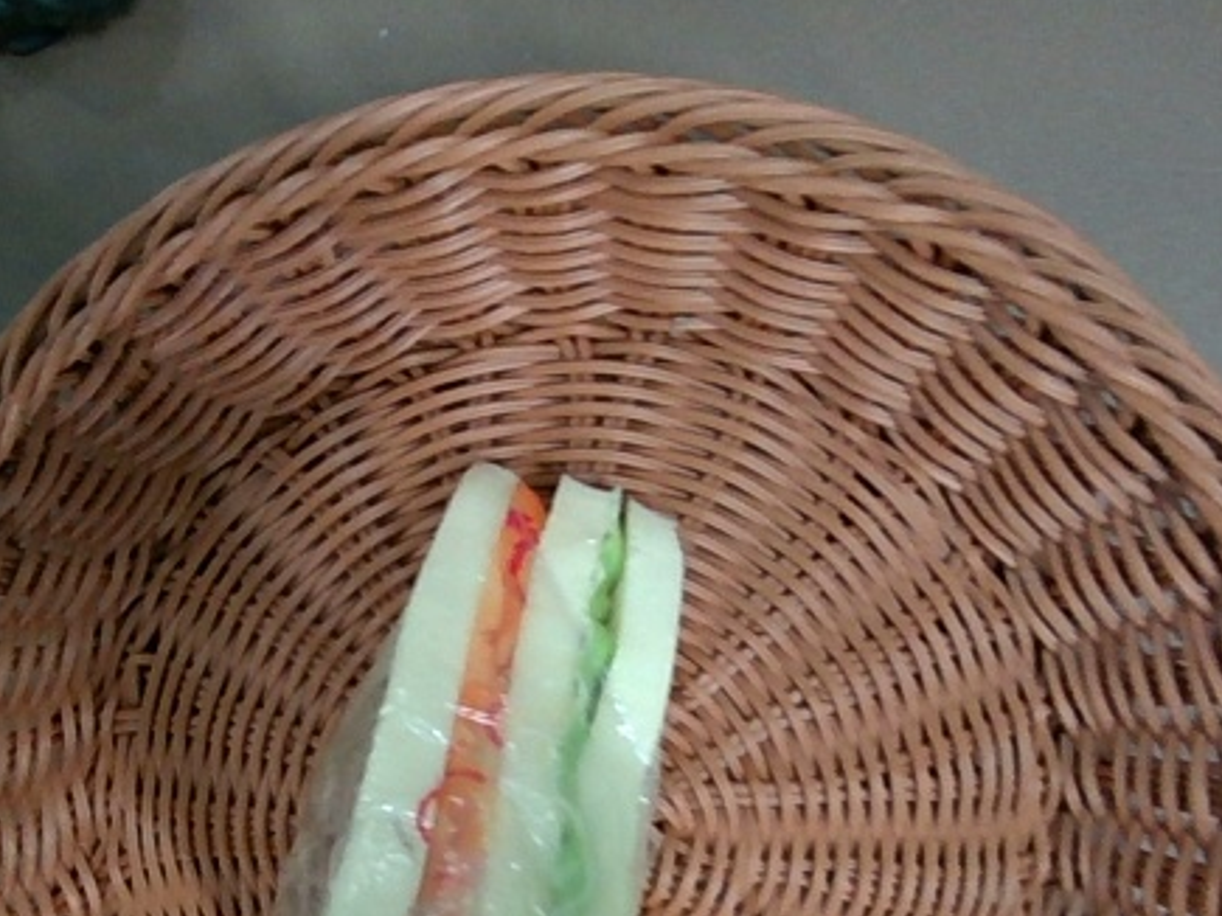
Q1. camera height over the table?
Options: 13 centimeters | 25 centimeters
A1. 25 centimeters

